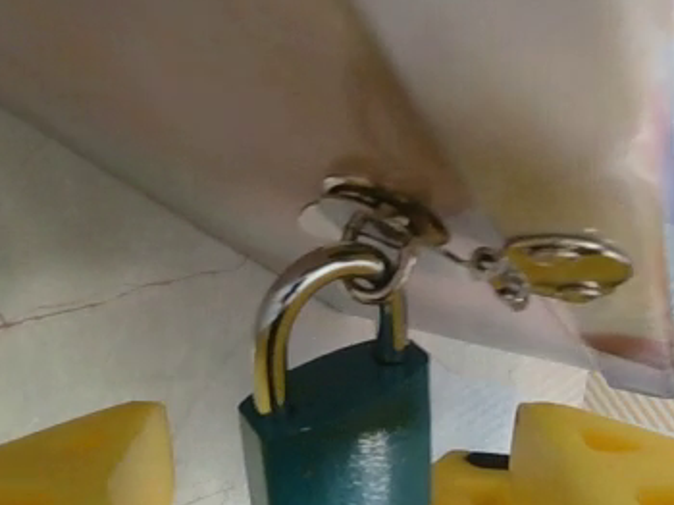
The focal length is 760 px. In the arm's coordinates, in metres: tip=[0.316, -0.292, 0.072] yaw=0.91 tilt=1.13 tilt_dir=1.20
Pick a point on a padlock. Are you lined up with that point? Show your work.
Padlock: at (332, 478)
Where the gripper would land if it went straight down: (335, 441)
Error right in the picture ≈ -0.001 m
Error up in the picture ≈ -0.005 m
Picture right, in the arm's axes = (cos(yaw), sin(yaw)) = (cos(0.91), sin(0.91)) = (0.614, 0.790)
Picture up, in the arm's axes = (-sin(yaw), cos(yaw)) = (-0.790, 0.614)
Move = error right × picture right + error up × picture up = -0.001 × (0.614, 0.790) + (-0.005) × (-0.790, 0.614) = (0.003, -0.004) m
Target = tip + move = (0.316, -0.292) + (0.003, -0.004) = (0.319, -0.296) m
Length of the move = √(0.003² + (-0.004)²) = 0.005 m
Lined up (within 0.02 m)? 0.005 < 0.02, so yes
